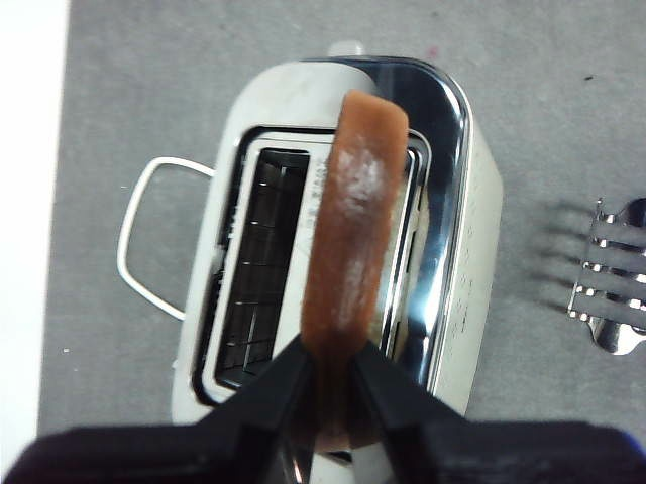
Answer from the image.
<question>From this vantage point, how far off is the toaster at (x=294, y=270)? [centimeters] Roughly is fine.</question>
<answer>Close to 26 centimeters.</answer>
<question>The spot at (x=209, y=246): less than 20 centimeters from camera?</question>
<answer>no</answer>
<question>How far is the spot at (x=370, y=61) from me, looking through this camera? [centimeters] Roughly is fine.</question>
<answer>I'd estimate 25 centimeters.</answer>
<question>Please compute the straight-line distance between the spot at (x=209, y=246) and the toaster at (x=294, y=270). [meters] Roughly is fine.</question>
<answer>Approximately 0.06 meters.</answer>
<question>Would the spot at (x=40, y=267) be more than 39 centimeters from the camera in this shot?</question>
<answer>yes</answer>
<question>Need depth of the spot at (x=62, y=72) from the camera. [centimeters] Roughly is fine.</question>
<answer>I'd say 61 centimeters.</answer>
